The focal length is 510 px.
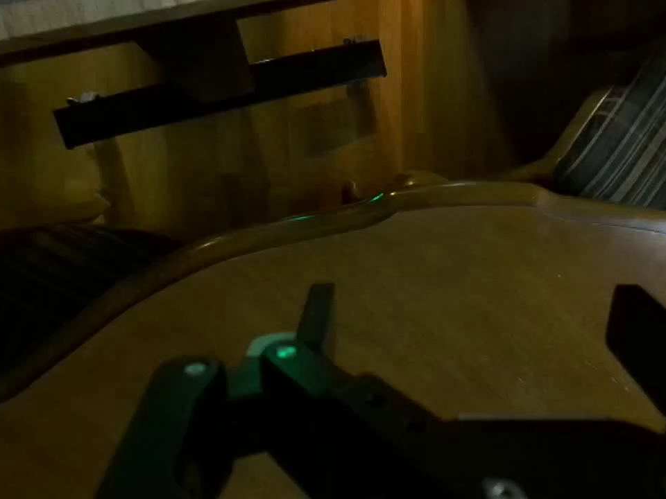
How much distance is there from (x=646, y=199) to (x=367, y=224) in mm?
476

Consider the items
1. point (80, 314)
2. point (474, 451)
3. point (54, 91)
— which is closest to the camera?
point (474, 451)

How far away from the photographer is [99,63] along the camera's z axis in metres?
0.952

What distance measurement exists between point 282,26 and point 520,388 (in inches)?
31.22

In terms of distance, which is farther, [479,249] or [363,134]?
[363,134]

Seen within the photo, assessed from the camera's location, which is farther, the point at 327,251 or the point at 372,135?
the point at 372,135

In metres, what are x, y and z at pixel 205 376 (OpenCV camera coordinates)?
(-0.026, 0.026, 0.107)

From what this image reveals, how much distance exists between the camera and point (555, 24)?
1.010m

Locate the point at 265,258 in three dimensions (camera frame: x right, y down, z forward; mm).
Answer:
(-49, 6, 375)

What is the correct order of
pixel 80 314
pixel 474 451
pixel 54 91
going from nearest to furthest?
1. pixel 474 451
2. pixel 80 314
3. pixel 54 91

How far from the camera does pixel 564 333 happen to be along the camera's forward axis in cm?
40.1

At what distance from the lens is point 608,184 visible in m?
0.637

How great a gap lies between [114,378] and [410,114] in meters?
0.787

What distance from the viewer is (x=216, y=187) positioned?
3.291 feet

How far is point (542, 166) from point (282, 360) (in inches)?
24.98

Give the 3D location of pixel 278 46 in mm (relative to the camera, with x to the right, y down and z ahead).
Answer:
(-99, -377, 954)

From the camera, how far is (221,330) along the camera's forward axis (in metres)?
0.379

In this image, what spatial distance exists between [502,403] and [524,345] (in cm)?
5.1

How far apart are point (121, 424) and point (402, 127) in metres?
0.782

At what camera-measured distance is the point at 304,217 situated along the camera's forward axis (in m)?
0.375

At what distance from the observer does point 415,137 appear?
1014mm

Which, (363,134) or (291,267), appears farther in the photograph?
(363,134)

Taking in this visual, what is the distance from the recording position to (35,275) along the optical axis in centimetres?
63.0
